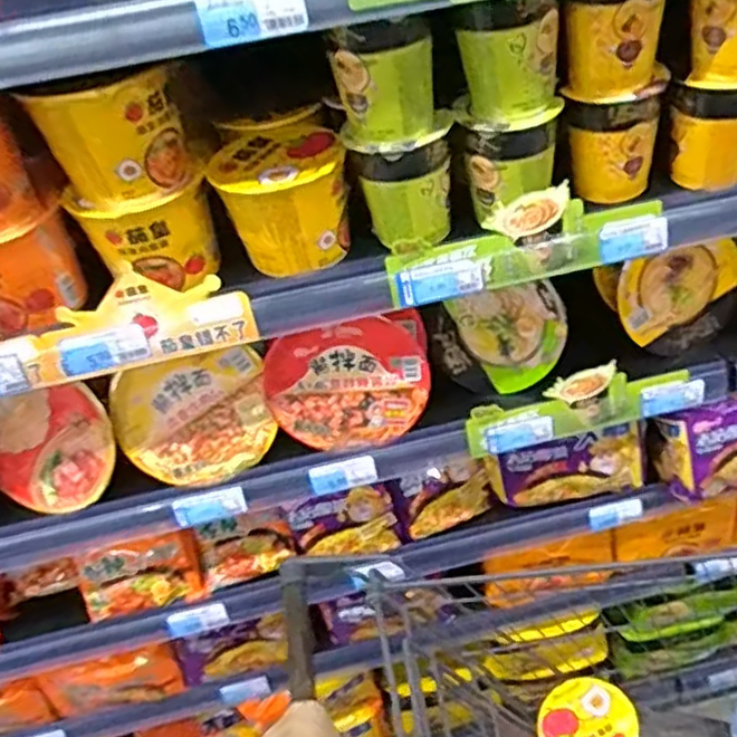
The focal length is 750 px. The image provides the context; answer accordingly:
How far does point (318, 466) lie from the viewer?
3.026 ft

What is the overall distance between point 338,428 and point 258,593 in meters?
0.32

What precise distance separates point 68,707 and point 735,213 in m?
1.16

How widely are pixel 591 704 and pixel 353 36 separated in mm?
890

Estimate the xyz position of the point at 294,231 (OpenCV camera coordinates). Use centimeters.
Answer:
(-6.6, -12.8, 73.4)

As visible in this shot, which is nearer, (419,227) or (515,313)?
(419,227)

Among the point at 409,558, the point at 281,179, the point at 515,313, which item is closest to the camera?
the point at 281,179

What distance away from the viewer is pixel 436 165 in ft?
2.36

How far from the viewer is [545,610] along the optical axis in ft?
3.95

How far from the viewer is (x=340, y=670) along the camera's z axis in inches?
48.07

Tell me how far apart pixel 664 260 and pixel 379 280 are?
39.0cm

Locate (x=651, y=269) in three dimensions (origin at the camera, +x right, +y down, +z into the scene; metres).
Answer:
(0.357, -0.123, 0.914)

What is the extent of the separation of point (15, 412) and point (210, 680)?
21.12 inches

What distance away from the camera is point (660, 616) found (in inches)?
50.23

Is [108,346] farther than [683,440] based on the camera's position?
No

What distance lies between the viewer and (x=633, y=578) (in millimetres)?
1188

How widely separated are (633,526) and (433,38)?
2.595ft

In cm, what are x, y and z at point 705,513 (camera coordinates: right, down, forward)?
(53.7, 23.0, 113.3)

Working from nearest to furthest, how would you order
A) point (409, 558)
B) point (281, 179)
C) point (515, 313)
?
point (281, 179), point (515, 313), point (409, 558)

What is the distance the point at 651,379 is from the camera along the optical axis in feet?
2.97

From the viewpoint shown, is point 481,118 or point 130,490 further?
point 130,490

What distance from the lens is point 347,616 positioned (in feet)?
3.74

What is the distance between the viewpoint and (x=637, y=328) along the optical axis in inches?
36.56
